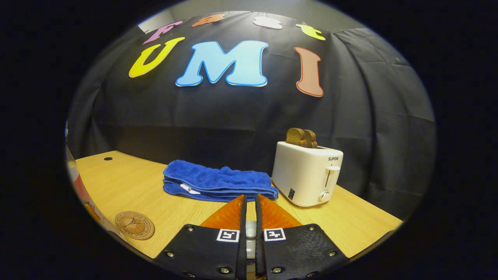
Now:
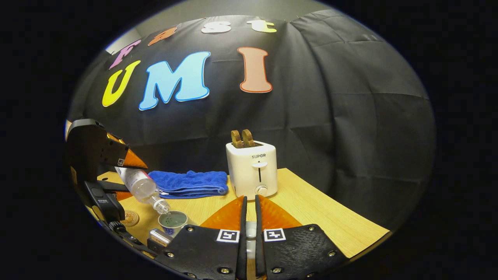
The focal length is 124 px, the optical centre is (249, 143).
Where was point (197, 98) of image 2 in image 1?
[252, 85]
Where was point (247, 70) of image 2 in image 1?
[303, 70]
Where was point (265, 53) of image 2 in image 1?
[318, 57]
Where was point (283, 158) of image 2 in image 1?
hidden
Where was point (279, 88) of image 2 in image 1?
[328, 94]
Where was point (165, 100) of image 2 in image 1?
[213, 80]
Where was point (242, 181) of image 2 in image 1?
[308, 185]
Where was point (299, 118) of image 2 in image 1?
[344, 128]
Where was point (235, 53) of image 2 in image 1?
[291, 51]
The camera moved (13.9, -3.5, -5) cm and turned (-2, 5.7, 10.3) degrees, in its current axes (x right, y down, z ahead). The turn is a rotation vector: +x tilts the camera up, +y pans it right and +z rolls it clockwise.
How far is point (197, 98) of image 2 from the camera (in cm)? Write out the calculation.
Match in image 1: (252, 85)
Lens distortion: too large to triangulate
Depth ≈ 44.9 cm
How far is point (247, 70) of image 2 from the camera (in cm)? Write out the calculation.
Match in image 1: (303, 70)
Lens distortion: too large to triangulate
Depth ≈ 49.5 cm
